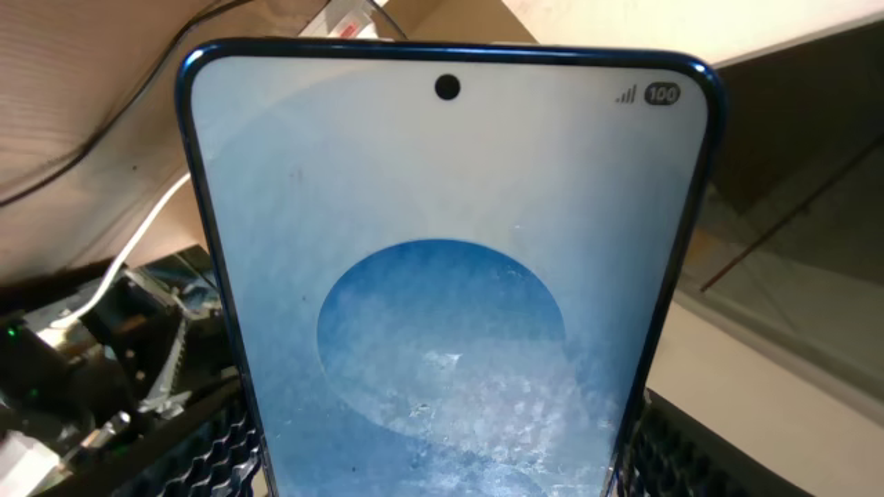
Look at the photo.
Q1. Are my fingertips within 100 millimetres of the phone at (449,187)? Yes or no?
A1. Yes.

